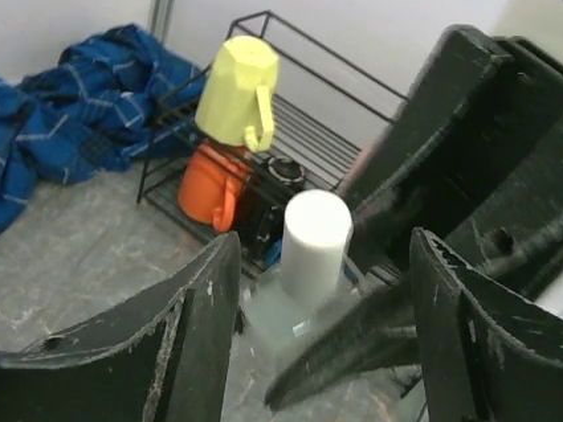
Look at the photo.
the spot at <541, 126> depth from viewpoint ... 14.9 cm
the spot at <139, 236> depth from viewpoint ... 67.9 cm
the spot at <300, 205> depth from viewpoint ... 12.2 cm
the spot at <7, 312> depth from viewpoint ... 56.0 cm
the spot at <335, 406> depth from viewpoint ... 59.5 cm
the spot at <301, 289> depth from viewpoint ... 13.5 cm
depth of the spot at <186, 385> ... 9.4 cm
